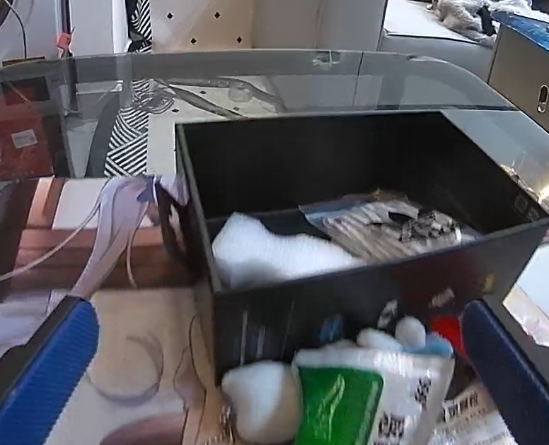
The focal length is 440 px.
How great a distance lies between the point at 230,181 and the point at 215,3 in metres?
1.56

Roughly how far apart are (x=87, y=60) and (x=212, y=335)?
450 millimetres

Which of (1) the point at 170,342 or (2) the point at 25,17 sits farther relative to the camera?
(2) the point at 25,17

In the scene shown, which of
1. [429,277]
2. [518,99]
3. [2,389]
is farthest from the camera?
[518,99]

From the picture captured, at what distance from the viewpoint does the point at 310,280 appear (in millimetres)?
159

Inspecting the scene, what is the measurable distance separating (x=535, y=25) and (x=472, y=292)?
2.944 ft

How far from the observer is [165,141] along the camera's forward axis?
35.7cm

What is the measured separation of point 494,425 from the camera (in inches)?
6.81

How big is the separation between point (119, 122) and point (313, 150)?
0.20 metres

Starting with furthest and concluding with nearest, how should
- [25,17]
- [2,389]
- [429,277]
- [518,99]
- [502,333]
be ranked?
[25,17] > [518,99] > [429,277] > [502,333] > [2,389]

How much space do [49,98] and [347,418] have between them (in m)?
0.41

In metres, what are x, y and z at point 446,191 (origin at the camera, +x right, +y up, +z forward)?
(0.115, 0.019, 0.276)

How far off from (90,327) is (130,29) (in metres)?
1.69

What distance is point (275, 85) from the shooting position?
0.52 meters

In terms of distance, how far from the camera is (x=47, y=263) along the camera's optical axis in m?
0.24

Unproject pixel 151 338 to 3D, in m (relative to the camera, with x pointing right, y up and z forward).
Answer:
(-0.062, -0.061, 0.212)

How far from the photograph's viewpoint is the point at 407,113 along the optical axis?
0.27 m

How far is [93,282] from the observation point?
0.23 m

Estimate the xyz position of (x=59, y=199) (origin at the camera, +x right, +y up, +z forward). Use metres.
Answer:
(-0.152, 0.013, 0.281)

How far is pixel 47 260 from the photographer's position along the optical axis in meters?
0.24

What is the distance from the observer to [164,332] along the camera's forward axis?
216 millimetres

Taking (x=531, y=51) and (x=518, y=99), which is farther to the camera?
(x=518, y=99)
